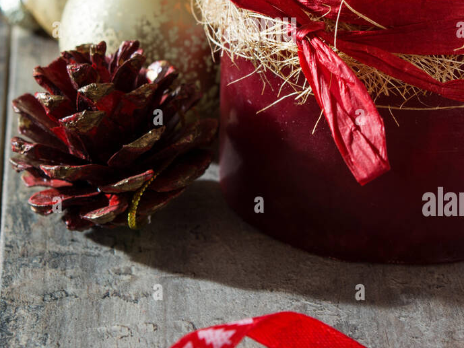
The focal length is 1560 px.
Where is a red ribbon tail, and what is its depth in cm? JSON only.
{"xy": [347, 110], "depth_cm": 31.6}
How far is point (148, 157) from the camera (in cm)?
34.3
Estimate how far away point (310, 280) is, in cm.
34.1
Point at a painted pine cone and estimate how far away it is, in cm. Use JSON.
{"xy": [108, 136], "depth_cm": 33.7}
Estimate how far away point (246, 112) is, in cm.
34.7
